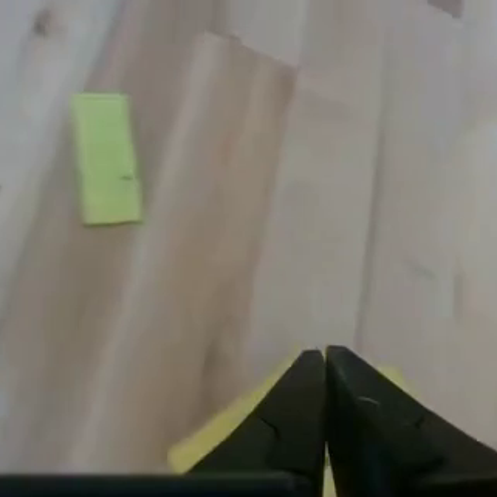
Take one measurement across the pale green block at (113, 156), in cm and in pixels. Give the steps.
Actual span ≈ 2.0 cm
Edge pixels: (78, 160), (135, 155)
Span in pixels = √((135 - 78)² + (160 - 155)²) = 57 px
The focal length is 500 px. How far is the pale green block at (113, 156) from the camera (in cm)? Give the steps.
Depth = focal length · actual span / span in pixels = 500 · 2.0 / 57 = 17.5 cm
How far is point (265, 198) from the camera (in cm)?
20.2
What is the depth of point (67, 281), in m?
0.166
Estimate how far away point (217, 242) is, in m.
0.189
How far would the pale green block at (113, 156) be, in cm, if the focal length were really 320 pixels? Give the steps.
Depth = focal length · actual span / span in pixels = 320 · 2.0 / 57 = 11.2 cm
